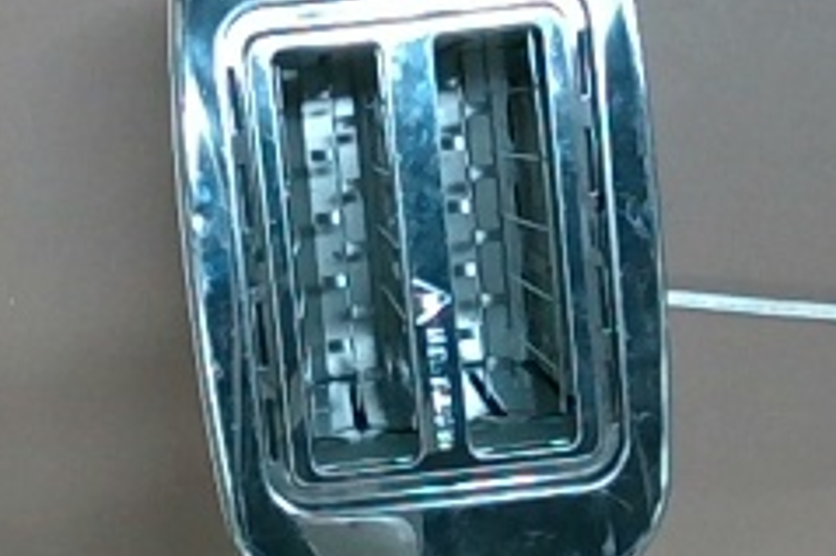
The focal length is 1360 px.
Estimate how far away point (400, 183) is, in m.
0.439
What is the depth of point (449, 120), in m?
0.520
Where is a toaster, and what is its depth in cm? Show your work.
Pixel: (418, 239)
Endpoints: (190, 279), (656, 228)
Size in the image = √((656 - 190)² + (279 - 228)²) = 469 px
True size ≈ 15.4 cm
Depth = focal length · true size / size in the image = 1360 · 15.4 / 469 = 44.7 cm
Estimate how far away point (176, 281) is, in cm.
61.9
